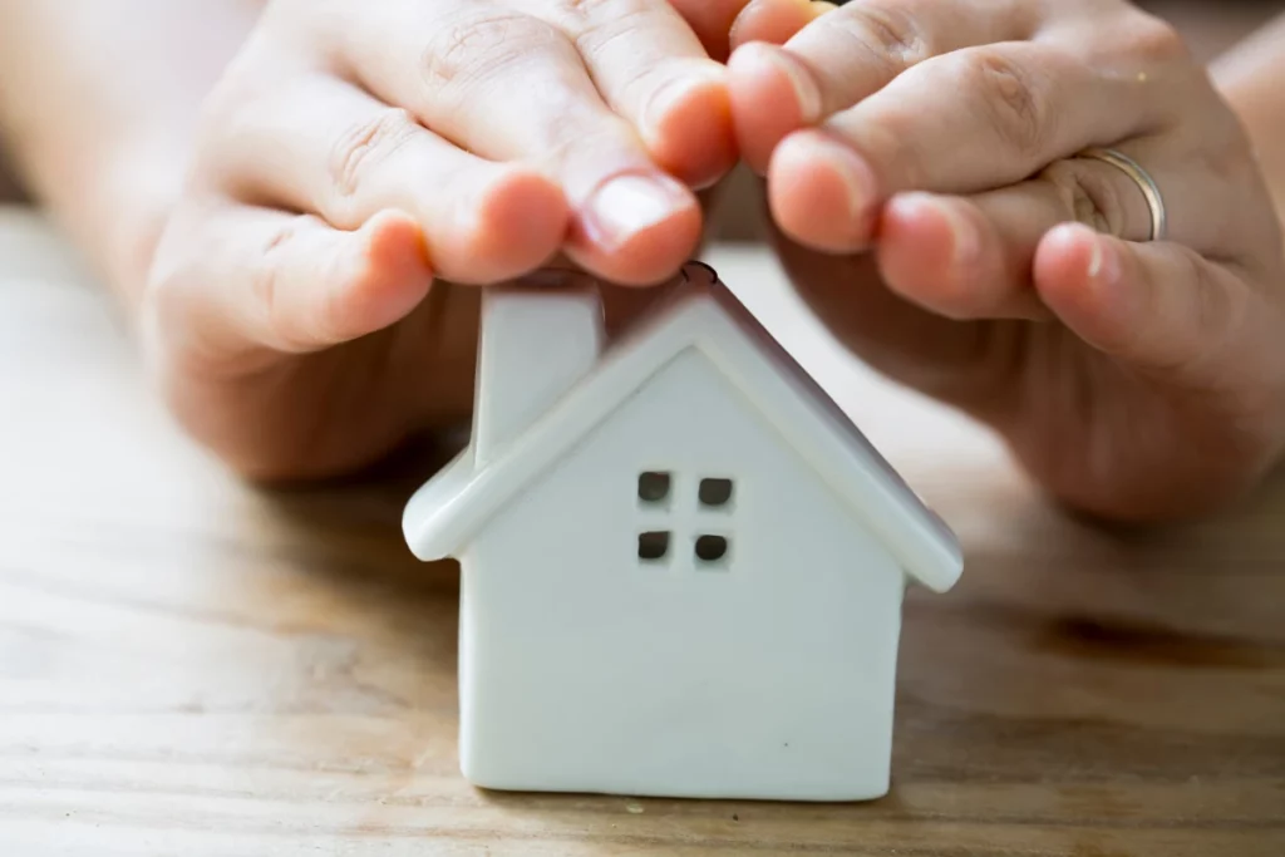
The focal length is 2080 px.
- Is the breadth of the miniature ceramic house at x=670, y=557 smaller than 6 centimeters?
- No.
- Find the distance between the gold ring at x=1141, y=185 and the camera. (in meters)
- 0.334 meters.
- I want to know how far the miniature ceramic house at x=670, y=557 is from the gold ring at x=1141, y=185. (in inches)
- 4.0 inches.
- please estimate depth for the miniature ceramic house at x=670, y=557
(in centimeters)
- 30.3 centimeters.
